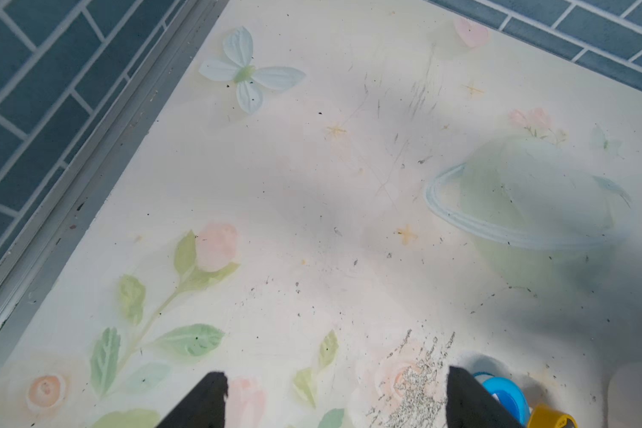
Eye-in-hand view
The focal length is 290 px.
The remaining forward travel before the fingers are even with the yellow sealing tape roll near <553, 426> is 7.3 cm.
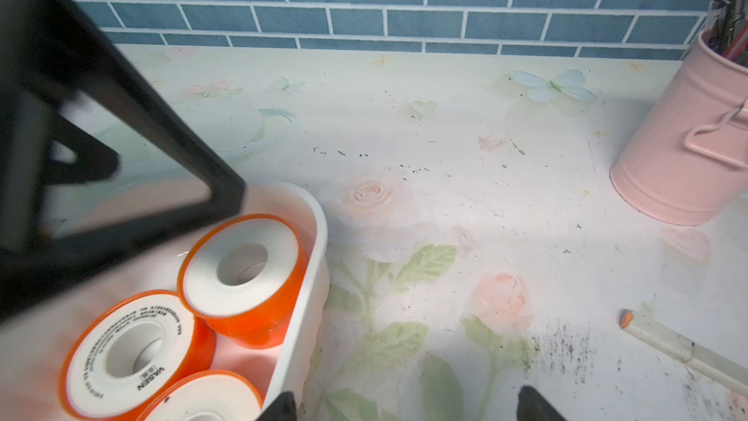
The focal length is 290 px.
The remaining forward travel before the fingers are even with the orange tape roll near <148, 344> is 7.6 cm.
